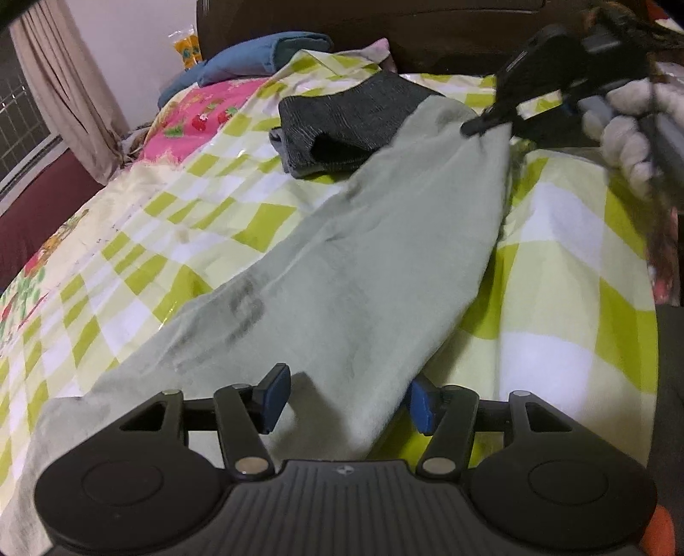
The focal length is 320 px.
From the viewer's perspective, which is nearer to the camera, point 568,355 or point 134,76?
point 568,355

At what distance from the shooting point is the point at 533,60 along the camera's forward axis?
0.155 m

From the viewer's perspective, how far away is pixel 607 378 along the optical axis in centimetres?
10.0

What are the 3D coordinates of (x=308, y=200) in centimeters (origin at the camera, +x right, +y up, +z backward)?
(-3.6, 9.6, -30.7)

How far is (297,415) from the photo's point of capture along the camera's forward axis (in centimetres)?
15.1

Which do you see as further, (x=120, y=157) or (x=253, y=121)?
(x=120, y=157)

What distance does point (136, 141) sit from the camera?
4.916 ft

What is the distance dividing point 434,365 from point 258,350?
0.100 meters

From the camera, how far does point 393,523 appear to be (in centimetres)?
4.4

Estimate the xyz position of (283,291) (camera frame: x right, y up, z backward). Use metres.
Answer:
(-0.040, 0.003, -0.205)

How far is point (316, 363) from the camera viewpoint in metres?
0.167

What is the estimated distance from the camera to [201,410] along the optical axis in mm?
91

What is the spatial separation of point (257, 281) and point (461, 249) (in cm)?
13.6

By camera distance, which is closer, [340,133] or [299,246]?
[299,246]

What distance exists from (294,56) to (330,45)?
142 millimetres

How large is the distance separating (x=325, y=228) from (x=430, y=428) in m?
0.178

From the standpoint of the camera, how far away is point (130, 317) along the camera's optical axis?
26.1cm
